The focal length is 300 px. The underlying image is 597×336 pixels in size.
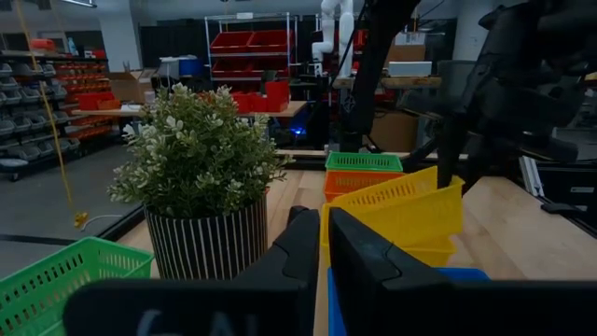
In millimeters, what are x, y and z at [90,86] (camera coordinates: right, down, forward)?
(-2165, -868, 3071)

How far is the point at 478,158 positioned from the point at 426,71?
1.68 metres

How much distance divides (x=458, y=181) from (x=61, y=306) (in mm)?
472

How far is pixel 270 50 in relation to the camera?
2.96 metres

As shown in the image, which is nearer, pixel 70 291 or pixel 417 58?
pixel 70 291

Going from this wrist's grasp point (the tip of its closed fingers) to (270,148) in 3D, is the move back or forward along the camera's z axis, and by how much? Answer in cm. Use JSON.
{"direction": "forward", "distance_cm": 20.7}

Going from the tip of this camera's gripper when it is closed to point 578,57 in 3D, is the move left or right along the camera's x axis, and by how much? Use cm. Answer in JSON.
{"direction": "right", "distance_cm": 23.2}

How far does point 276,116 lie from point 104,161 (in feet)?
8.28

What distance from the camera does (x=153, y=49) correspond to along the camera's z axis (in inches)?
136.38

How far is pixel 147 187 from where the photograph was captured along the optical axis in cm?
27.8

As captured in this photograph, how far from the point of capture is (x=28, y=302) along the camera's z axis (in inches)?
12.56

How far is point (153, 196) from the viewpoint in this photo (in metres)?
0.29

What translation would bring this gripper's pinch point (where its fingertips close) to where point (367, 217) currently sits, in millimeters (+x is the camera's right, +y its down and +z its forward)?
(61, 31, 213)

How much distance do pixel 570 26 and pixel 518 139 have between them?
0.353ft

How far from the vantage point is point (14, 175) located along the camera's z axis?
279.8 centimetres

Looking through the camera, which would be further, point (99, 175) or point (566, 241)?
point (99, 175)

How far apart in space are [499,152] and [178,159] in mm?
332

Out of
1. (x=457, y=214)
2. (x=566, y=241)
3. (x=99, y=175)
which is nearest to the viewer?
(x=457, y=214)

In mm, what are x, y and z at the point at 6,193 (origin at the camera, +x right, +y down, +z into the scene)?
(-2500, 194, 2546)

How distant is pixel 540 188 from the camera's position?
621 millimetres

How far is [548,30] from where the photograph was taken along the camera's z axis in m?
0.27

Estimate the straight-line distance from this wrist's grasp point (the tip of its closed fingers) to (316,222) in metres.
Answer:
0.02

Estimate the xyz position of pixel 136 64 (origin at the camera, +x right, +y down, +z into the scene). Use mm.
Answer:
(-1920, -1240, 3505)

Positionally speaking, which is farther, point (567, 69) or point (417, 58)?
point (417, 58)

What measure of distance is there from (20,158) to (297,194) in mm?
3475

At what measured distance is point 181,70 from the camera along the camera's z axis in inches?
102.07

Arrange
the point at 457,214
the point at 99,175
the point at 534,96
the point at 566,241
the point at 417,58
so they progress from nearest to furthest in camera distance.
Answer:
the point at 534,96 < the point at 457,214 < the point at 566,241 < the point at 417,58 < the point at 99,175
